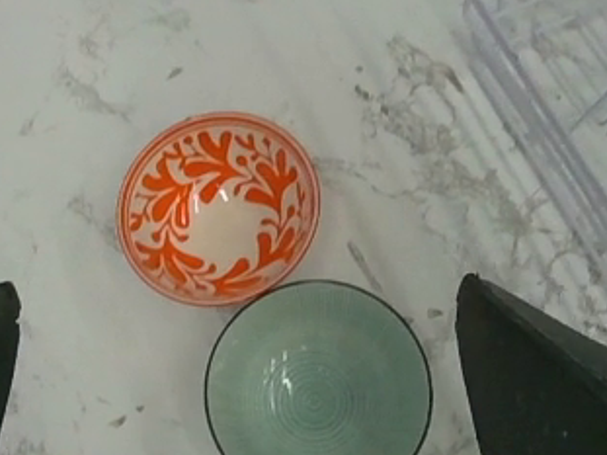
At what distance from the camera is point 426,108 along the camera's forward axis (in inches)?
19.43

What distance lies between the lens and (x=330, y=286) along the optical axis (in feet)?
1.314

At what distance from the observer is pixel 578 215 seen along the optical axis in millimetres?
460

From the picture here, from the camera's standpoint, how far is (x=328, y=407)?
1.380 ft

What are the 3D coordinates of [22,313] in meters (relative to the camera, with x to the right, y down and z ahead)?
(-0.178, 0.054, 0.474)

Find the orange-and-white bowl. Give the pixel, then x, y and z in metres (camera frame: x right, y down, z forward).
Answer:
(221, 209), at (-0.051, -0.011, 0.472)

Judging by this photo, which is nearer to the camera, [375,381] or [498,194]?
[375,381]

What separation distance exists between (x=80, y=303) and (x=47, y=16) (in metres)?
0.224

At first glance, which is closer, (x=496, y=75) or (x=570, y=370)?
(x=570, y=370)

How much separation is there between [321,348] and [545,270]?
0.138 metres

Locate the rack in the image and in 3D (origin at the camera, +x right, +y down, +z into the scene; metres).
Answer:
(545,151), at (0.146, -0.047, 0.476)

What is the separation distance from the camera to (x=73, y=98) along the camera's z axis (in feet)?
1.719

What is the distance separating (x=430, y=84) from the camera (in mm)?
499

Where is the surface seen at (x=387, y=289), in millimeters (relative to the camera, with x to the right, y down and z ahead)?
(48, 36, 457)

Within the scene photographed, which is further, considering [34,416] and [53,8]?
[53,8]

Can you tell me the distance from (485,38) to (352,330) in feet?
0.728

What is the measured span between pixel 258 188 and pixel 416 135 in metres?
0.106

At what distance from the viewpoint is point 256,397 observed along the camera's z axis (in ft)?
1.362

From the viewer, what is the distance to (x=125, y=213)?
42.9 cm
